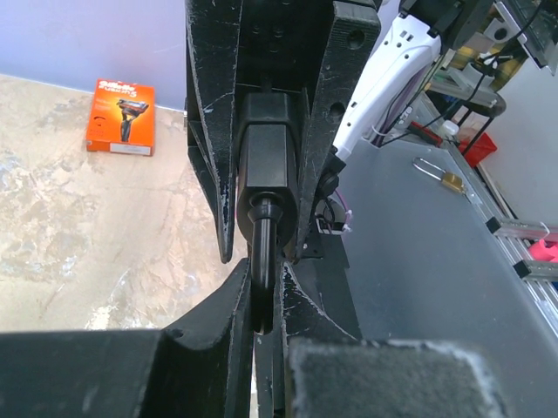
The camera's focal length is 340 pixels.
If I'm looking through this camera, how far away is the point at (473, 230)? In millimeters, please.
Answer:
718
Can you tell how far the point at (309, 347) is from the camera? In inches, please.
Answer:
1.3
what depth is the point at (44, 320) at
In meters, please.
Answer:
0.360
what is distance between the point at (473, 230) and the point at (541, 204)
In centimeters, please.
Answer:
197.9
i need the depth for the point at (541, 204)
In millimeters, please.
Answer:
2214
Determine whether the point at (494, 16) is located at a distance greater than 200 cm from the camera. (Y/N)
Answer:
N
